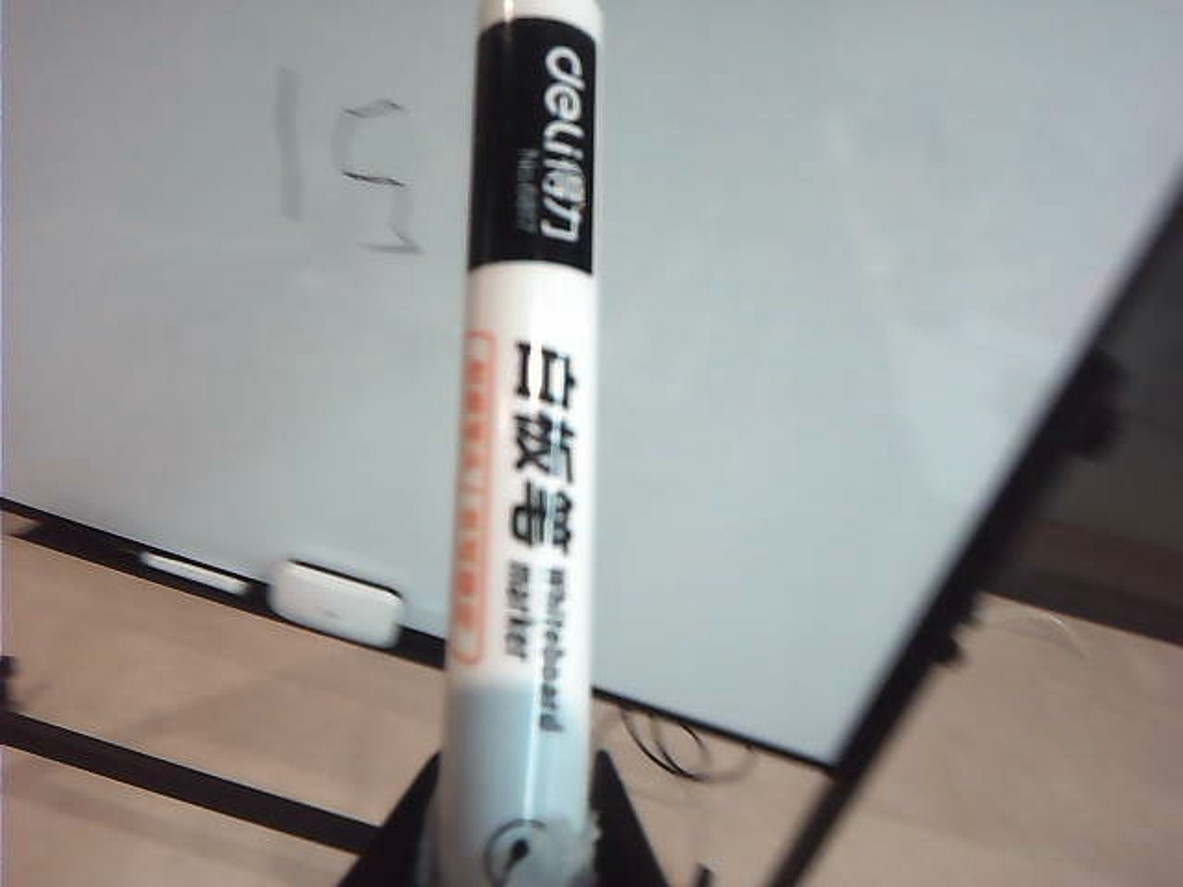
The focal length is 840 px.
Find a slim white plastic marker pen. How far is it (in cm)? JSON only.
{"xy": [511, 799], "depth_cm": 8.3}
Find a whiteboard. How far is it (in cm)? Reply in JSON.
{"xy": [880, 211], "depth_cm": 60.5}
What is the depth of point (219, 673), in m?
1.61
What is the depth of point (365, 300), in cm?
71.3
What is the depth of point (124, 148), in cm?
69.1
